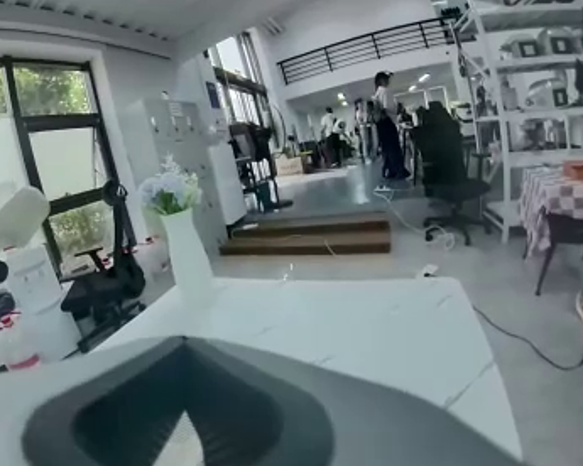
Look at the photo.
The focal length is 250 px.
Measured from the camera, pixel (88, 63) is 72.7 inches away.
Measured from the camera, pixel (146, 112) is 75.3 inches away.
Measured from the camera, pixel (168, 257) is 93.7 inches away.
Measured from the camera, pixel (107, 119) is 81.8 inches away.
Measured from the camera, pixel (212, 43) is 104.2 inches away.
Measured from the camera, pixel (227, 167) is 123.1 inches away.
